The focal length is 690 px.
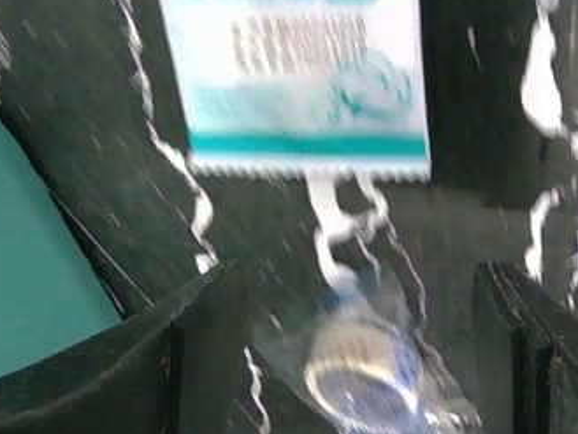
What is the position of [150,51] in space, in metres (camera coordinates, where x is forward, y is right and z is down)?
(0.165, -0.032, -0.038)

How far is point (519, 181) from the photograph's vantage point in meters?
0.157

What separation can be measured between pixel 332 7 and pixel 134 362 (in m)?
0.087

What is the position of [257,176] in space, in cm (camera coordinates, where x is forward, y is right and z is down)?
(17.7, -0.8, -1.0)

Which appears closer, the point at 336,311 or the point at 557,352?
the point at 557,352

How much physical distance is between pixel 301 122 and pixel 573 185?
0.066 meters

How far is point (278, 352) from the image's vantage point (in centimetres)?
21.1

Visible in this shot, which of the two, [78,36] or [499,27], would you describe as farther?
[78,36]

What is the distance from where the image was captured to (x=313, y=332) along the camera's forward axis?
20.2 centimetres

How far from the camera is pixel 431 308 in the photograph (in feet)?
0.610

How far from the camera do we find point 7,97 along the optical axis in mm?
184

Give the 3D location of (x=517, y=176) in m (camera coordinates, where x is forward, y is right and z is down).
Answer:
(0.157, 0.054, -0.009)

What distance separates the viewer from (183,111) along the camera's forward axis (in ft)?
0.565

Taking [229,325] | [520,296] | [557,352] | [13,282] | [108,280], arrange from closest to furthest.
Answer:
1. [557,352]
2. [520,296]
3. [229,325]
4. [13,282]
5. [108,280]

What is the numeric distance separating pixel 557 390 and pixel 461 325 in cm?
11.1

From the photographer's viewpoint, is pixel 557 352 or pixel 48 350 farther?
pixel 48 350

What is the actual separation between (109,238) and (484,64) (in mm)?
115

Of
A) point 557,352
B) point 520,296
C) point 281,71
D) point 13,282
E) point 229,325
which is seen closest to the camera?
point 557,352

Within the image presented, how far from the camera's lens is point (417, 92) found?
15.0 cm

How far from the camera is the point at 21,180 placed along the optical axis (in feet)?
0.610

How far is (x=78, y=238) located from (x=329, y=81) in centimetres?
9.3

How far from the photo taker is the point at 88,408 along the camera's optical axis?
0.073 m

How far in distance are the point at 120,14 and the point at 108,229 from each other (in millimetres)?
64
